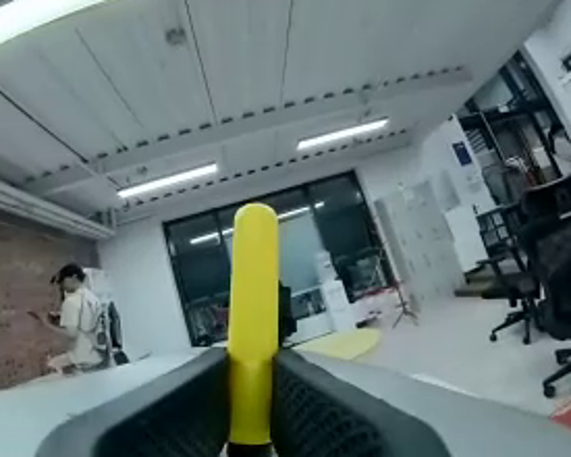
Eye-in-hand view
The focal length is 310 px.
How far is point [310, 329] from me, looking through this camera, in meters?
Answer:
It's roughly 4.602 meters from the lens.
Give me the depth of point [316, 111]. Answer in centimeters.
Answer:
Looks like 345.0 centimeters.
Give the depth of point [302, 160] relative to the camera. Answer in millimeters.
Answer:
Looks like 4840 millimeters.
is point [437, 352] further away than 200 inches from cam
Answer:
No.
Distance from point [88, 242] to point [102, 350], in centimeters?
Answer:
About 296.2 centimeters.
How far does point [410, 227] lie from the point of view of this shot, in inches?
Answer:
About 191.6 inches.
